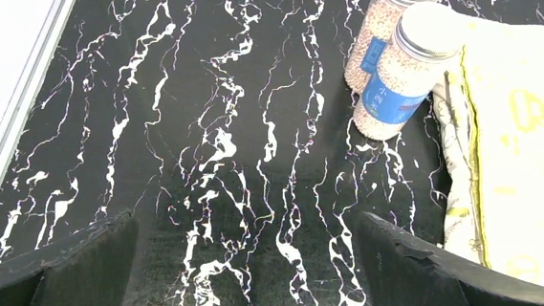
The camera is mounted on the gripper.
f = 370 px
For this image, determine the depth of the cream patterned cloth at x=495, y=102. A rough figure will do.
In camera coordinates, the cream patterned cloth at x=495, y=102 has a depth of 43cm.
The cream patterned cloth at x=495, y=102 is on the left or the right of the end effector?
The lateral correction needed for the cream patterned cloth at x=495, y=102 is to the right.
